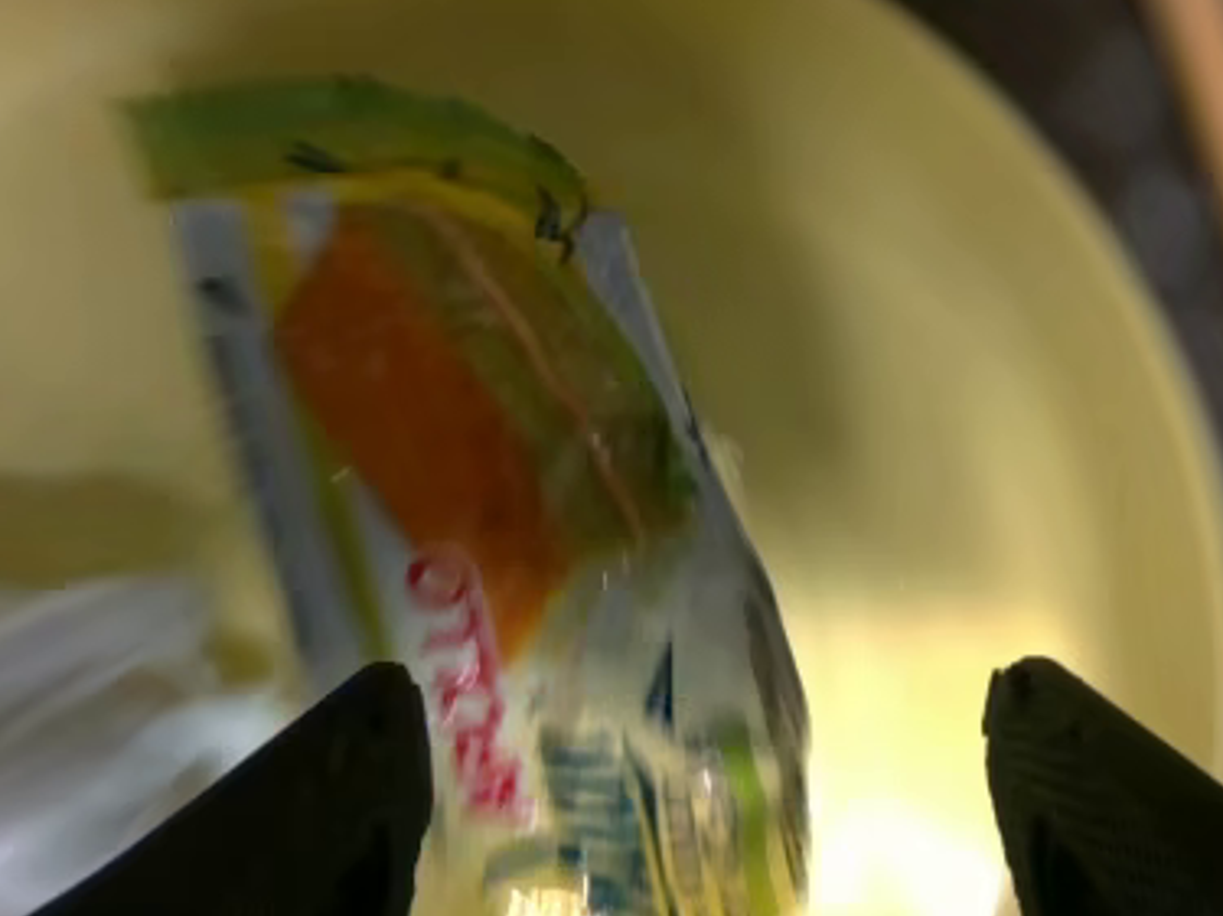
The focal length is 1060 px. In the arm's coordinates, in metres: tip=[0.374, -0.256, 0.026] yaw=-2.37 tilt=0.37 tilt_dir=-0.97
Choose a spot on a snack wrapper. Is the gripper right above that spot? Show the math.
Snack wrapper: at (500, 526)
Where the gripper would land: (675, 621)
Offset right in the picture ~ -0.019 m
Offset up in the picture ~ 0.015 m
Picture right, in the arm's axes = (cos(yaw), sin(yaw)) = (cos(-2.37), sin(-2.37)) = (-0.717, -0.697)
Picture up, in the arm's axes = (-sin(yaw), cos(yaw)) = (0.697, -0.717)
Move = offset right * picture right + offset up * picture up = -0.019 * (-0.717, -0.697) + 0.015 * (0.697, -0.717) = (0.024, 0.002) m
Goal = tip + move = (0.374, -0.256) + (0.024, 0.002) = (0.398, -0.254) m
Distance to move = sqrt(0.024**2 + 0.002**2) = 0.024 m
Lined up (within 0.02 m)? 0.024 >= 0.02, so no
